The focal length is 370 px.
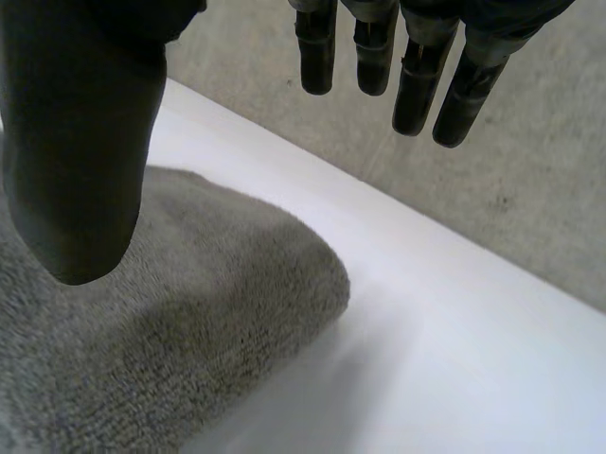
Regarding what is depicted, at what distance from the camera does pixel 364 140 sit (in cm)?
63.9

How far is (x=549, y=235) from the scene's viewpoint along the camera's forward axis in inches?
20.53

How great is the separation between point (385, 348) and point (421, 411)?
0.172 ft

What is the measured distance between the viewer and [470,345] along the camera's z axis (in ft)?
1.052

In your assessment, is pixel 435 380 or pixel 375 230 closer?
pixel 435 380

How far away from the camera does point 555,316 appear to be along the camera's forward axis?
44.1cm

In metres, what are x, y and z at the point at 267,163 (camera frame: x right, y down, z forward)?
(-0.050, -0.094, 0.577)

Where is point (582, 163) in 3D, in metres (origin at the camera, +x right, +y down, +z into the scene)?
(0.371, -0.080, 0.484)

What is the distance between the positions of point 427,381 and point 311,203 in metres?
0.275

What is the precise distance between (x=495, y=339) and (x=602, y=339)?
19.3 cm

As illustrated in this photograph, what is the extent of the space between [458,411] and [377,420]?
0.066 m

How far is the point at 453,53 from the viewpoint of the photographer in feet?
1.761

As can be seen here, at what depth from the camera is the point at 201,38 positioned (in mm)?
784

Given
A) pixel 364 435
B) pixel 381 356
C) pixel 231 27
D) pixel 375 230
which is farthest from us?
pixel 231 27

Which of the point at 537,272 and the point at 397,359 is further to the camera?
the point at 537,272

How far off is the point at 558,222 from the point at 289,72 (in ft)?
1.646

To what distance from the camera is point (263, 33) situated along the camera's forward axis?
0.700 m

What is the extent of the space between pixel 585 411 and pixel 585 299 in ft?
0.938

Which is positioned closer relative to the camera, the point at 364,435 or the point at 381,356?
the point at 364,435

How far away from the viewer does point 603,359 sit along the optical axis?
1.258ft

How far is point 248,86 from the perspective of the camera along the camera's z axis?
74.5 cm

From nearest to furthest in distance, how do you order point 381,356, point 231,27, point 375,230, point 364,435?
point 364,435 → point 381,356 → point 375,230 → point 231,27

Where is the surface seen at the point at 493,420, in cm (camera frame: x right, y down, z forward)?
(13.1, 13.3, 25.0)
